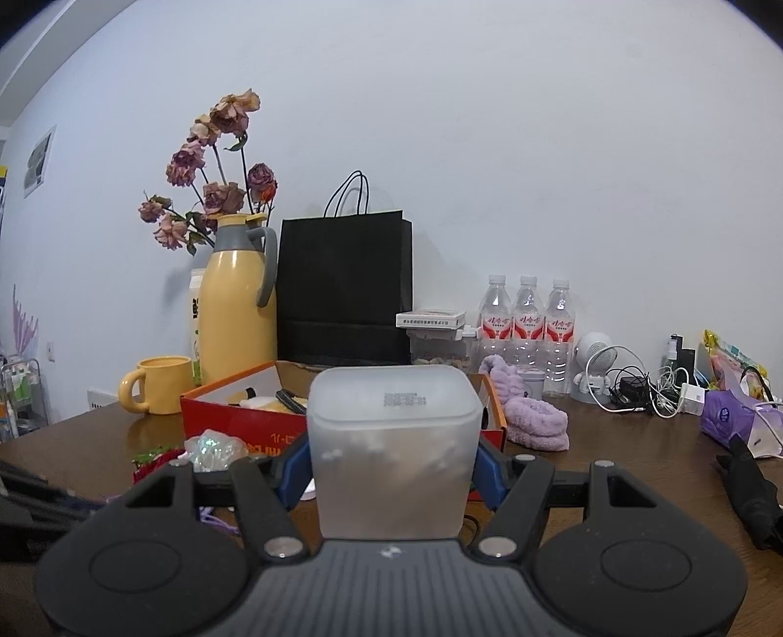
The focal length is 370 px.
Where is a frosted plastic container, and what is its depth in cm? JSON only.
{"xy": [392, 434], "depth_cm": 11.0}
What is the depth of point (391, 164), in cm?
69.0
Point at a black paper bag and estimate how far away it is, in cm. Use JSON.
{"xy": [343, 270], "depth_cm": 64.0}
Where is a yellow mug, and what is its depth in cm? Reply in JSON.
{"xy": [164, 379], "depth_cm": 46.9}
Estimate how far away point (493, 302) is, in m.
0.669
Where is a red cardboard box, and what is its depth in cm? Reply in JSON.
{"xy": [210, 405], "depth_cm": 32.8}
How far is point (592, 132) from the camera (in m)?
0.579
